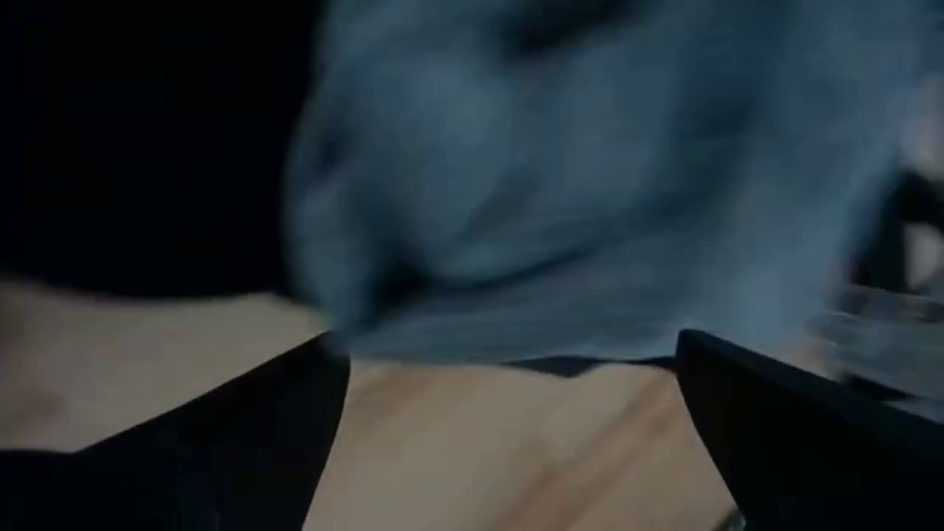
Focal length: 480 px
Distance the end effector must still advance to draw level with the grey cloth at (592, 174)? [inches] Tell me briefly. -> About 4.9 in.
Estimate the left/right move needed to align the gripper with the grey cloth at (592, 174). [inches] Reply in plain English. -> 1.7 in to the right to line up with the grey cloth at (592, 174).
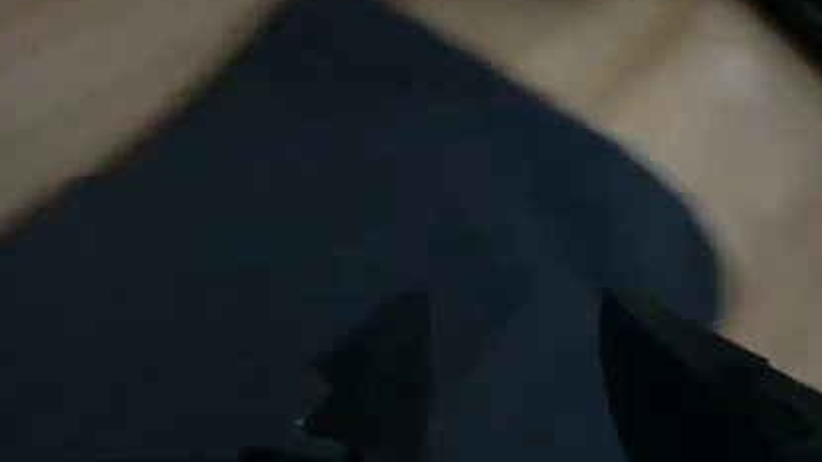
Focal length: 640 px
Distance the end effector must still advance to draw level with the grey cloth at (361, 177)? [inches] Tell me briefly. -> About 8.0 in.
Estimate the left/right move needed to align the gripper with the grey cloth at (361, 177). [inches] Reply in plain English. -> 2.4 in to the left to line up with the grey cloth at (361, 177).
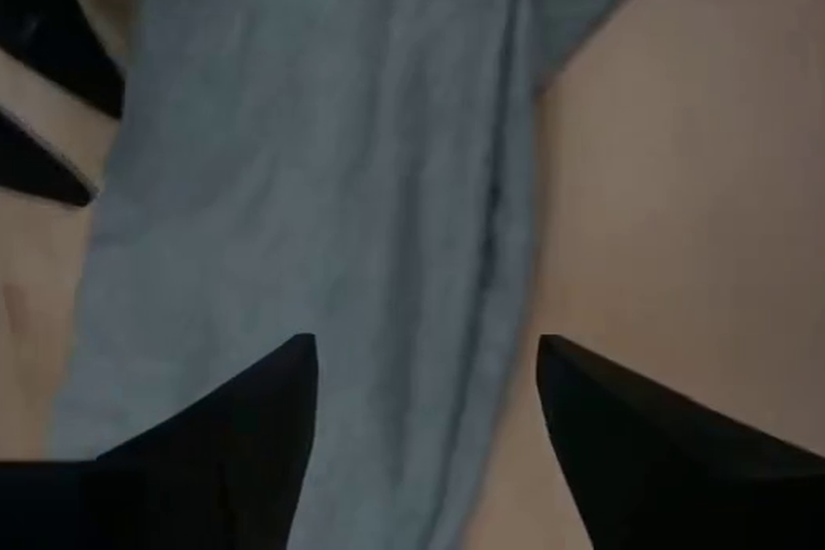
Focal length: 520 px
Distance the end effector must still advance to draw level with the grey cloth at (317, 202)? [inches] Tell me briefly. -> About 4.0 in.
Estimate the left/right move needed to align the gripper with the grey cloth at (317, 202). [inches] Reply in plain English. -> 1.4 in to the left to line up with the grey cloth at (317, 202).
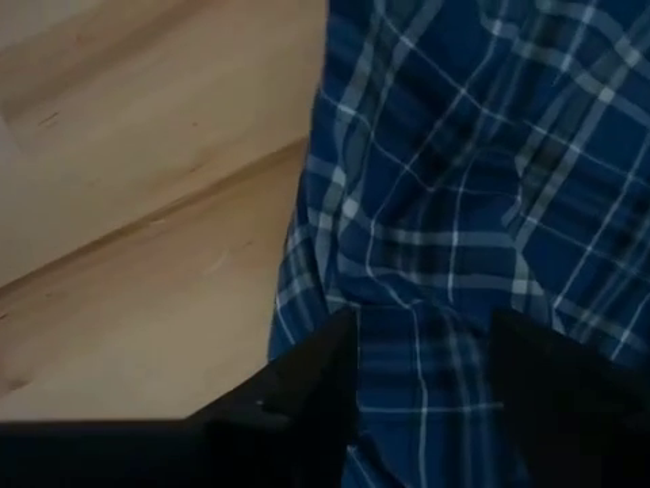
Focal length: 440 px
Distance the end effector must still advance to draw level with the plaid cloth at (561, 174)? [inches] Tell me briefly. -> About 4.2 in.
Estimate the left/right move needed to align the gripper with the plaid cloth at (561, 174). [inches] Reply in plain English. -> 2.8 in to the right to line up with the plaid cloth at (561, 174).
